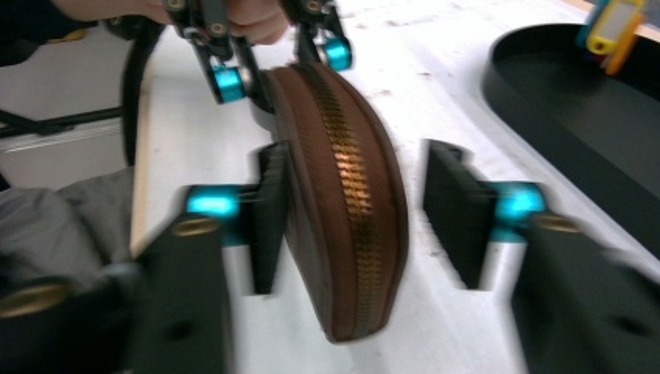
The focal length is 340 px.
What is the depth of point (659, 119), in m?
0.266
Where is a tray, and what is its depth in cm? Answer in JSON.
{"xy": [582, 112], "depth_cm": 27.7}
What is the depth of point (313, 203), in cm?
9.2
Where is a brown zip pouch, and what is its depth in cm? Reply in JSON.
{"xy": [347, 229], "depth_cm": 8.9}
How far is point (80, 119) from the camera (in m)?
1.353
